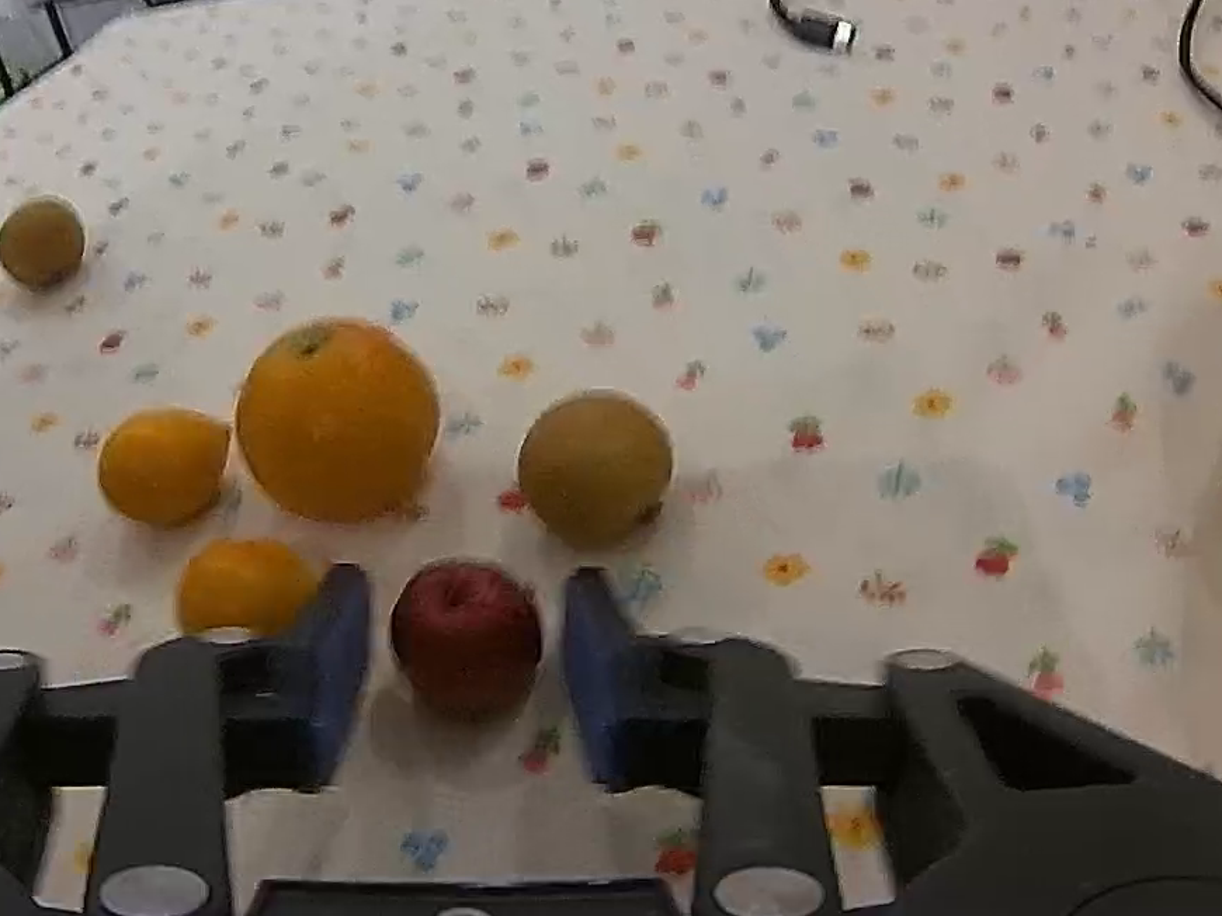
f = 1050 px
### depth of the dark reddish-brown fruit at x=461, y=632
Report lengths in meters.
About 0.153 meters

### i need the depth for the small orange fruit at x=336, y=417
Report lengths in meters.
About 0.187 meters

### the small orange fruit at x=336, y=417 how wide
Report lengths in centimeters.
About 3.8 centimeters

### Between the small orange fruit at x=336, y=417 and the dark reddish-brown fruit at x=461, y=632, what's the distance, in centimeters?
About 5.0 centimeters

